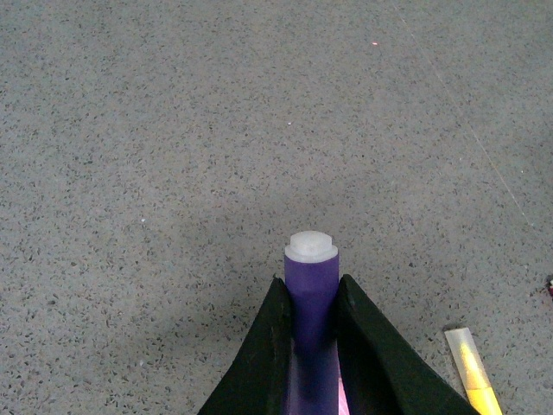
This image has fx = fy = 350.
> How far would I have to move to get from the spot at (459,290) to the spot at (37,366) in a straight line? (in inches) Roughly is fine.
11 inches
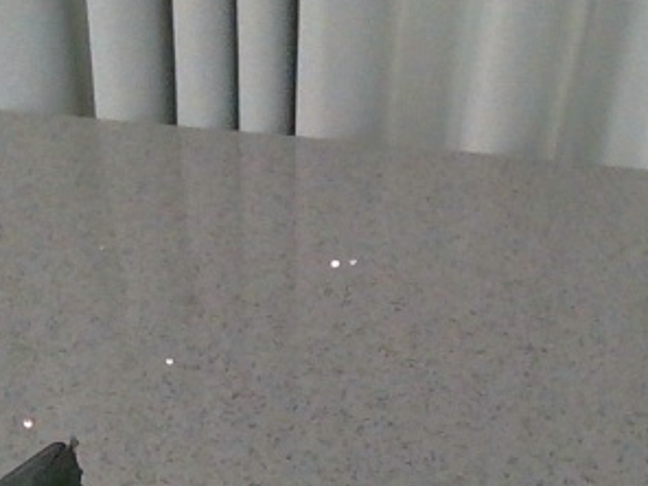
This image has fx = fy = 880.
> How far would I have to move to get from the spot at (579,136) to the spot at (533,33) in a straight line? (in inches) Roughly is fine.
4 inches
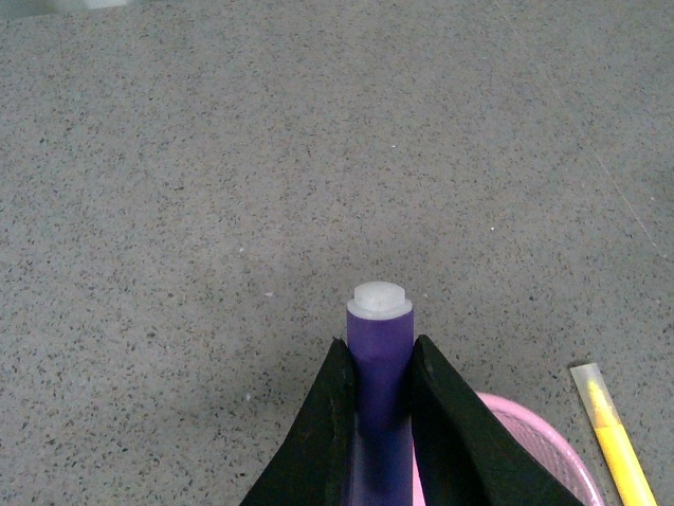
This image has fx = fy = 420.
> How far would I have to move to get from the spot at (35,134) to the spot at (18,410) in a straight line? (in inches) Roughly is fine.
8 inches
